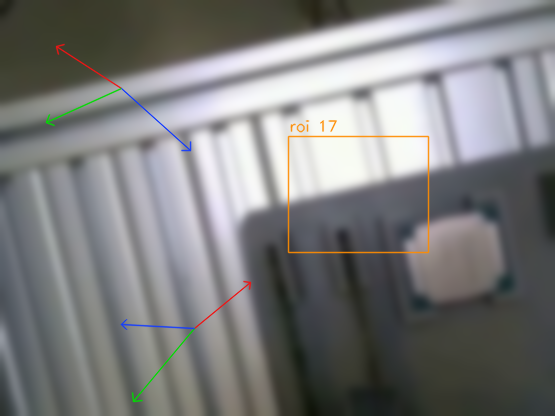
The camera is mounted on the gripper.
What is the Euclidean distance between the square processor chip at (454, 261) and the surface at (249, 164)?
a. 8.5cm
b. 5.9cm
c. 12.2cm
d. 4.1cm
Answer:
c
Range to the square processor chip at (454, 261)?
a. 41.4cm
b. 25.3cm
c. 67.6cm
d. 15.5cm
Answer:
b
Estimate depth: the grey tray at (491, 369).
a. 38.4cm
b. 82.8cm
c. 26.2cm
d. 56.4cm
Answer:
c
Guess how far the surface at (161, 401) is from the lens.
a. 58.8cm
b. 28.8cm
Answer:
b
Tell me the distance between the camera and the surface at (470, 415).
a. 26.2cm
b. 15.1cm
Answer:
a
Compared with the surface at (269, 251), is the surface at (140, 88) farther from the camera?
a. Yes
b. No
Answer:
a
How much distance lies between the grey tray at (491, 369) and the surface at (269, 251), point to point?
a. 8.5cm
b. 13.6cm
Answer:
b
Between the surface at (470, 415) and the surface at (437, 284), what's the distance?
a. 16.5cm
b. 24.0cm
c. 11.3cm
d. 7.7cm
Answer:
d
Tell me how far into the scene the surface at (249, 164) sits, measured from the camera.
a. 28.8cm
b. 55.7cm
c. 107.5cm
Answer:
a
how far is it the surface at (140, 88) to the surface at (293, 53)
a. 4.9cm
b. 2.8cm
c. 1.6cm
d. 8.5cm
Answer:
d
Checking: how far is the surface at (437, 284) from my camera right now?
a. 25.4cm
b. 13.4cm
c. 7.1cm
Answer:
a
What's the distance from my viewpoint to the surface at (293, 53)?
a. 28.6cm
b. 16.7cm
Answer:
a
